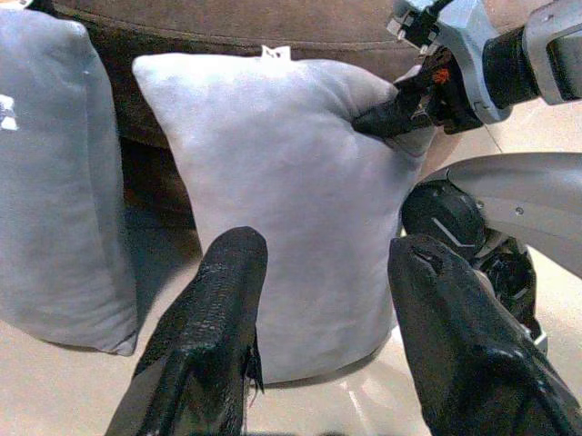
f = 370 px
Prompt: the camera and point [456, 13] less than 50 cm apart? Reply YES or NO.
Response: YES.

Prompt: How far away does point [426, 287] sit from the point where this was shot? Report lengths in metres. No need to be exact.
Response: 0.08 m.

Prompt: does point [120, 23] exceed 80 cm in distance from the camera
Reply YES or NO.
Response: NO.

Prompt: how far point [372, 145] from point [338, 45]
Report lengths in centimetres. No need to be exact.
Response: 11 cm.

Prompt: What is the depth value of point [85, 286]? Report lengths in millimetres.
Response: 405 mm.

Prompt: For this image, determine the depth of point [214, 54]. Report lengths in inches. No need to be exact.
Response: 14 in.

